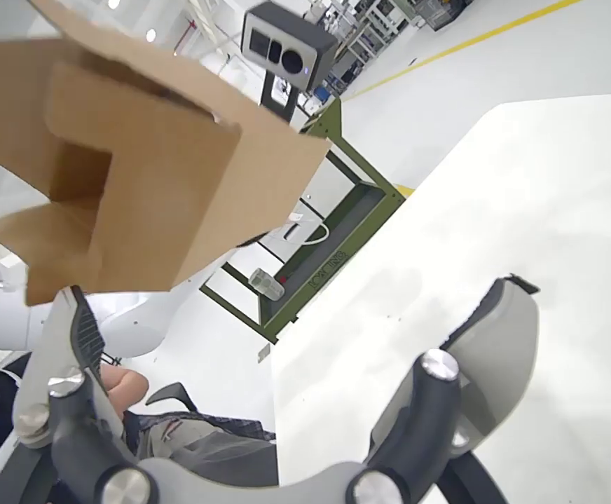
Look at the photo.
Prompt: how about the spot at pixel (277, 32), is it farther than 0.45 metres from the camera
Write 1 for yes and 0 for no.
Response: 0

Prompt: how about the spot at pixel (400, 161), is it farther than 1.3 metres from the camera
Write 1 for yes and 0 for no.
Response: 1

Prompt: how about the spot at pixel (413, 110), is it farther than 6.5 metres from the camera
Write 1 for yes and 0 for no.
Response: 0

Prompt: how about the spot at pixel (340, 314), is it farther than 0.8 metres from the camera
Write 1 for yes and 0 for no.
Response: 0

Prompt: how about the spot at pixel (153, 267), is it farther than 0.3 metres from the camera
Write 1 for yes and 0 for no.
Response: 0

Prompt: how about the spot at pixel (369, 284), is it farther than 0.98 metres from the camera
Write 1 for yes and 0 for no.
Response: 0

